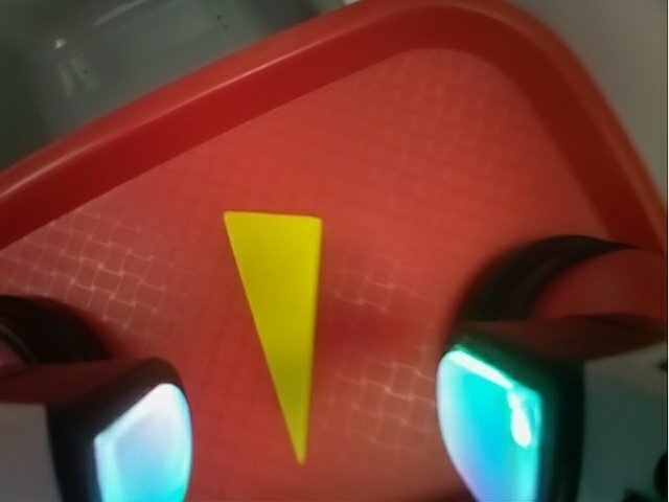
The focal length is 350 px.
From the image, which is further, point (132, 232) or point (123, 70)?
point (123, 70)

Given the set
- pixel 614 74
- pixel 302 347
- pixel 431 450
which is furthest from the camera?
pixel 614 74

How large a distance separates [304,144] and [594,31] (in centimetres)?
18.0

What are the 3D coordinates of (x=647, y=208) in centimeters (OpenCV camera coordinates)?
(11.0, -1.6, 10.4)

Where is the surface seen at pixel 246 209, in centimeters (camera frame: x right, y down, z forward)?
(-2.5, -1.6, 12.1)

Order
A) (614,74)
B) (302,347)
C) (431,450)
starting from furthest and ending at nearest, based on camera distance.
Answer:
(614,74)
(431,450)
(302,347)

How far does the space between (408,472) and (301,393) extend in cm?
5.7

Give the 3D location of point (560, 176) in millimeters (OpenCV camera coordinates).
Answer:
(92, -30, 125)

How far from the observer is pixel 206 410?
0.11m

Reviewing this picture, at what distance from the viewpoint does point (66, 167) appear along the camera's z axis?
10.8 cm

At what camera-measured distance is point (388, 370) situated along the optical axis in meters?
0.11

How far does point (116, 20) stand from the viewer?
186 mm

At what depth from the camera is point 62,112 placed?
0.17 metres

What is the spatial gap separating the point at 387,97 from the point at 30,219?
13.7 centimetres

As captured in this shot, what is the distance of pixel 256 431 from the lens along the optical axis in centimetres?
10.9

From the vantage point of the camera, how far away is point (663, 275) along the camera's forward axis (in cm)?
8.8

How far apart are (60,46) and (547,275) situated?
26.4 centimetres

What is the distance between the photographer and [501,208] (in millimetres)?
124

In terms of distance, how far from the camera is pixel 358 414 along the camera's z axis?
11.1cm

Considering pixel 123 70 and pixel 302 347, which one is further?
pixel 123 70

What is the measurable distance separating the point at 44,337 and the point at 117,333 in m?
0.02

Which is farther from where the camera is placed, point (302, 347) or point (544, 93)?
point (544, 93)

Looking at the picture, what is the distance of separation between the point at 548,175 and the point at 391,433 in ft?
0.36
